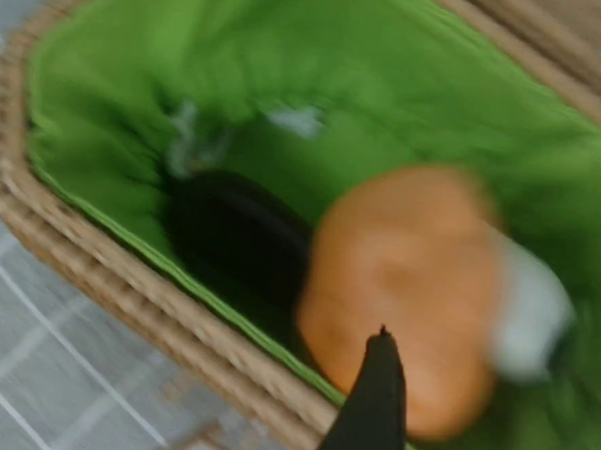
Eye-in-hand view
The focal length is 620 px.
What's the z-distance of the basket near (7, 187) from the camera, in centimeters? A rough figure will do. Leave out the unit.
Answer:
23
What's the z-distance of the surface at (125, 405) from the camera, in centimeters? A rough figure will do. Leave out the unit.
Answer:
32
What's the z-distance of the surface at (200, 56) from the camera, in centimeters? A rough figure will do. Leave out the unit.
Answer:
29
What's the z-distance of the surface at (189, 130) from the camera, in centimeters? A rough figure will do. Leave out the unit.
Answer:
31
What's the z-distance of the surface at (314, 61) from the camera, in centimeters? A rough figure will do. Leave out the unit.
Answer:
31
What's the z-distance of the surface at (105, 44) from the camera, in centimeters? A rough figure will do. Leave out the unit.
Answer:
26
